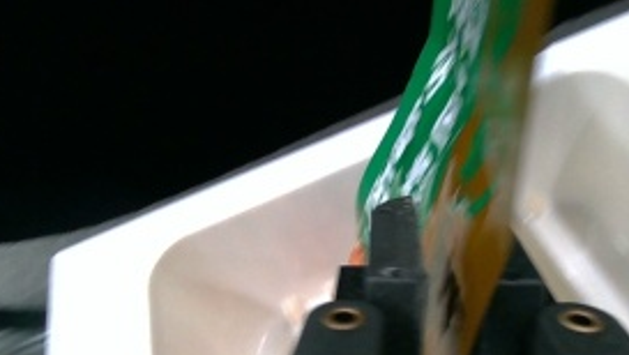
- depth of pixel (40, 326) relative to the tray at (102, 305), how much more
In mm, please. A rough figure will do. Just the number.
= 929
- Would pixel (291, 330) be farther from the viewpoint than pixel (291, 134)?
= no
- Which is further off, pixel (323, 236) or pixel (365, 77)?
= pixel (365, 77)
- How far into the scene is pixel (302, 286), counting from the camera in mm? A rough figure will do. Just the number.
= 276
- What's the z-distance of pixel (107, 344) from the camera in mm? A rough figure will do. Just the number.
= 321
